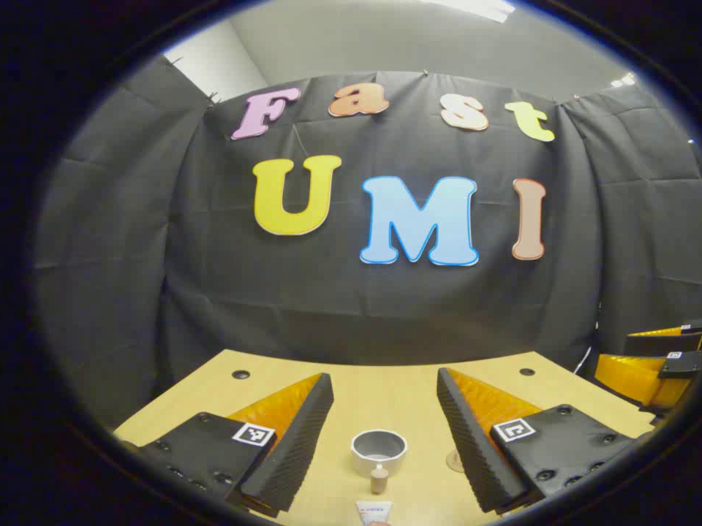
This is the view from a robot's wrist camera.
How far off is the spot at x=474, y=174 from the worktop @ x=397, y=387?
A: 3.748 m
B: 1.740 m
C: 8.072 m
D: 0.808 m
D
Now find how far the spot at x=464, y=162 is from the spot at x=317, y=162.
A: 0.767 m
B: 0.200 m
C: 0.313 m
D: 0.490 m
D
How much distance lies between the spot at x=285, y=279 and the spot at x=382, y=234, point to point?
A: 0.667 m
B: 0.191 m
C: 0.102 m
D: 0.357 m
D
What depth would a depth sensor at the camera report for the worktop @ x=397, y=387?
A: 0.587 m
B: 0.353 m
C: 0.212 m
D: 0.128 m
A
If I'm looking through this camera, how far away is the spot at x=285, y=279?
A: 1.701 m
B: 0.757 m
C: 1.135 m
D: 0.505 m
B
How much distance lies between the spot at x=399, y=120 and the spot at x=504, y=142, point to point?
A: 0.744 m
B: 0.397 m
B
